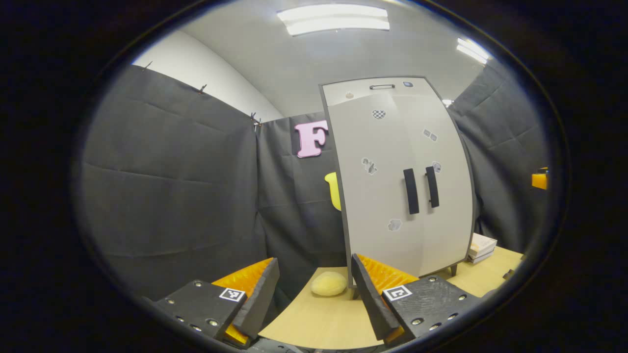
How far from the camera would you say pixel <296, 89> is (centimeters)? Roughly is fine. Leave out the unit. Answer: 237
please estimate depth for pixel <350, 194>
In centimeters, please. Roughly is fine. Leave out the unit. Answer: 55
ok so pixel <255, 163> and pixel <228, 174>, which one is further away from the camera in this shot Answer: pixel <255, 163>
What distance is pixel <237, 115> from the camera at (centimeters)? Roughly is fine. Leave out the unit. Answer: 114
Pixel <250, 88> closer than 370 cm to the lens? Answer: yes
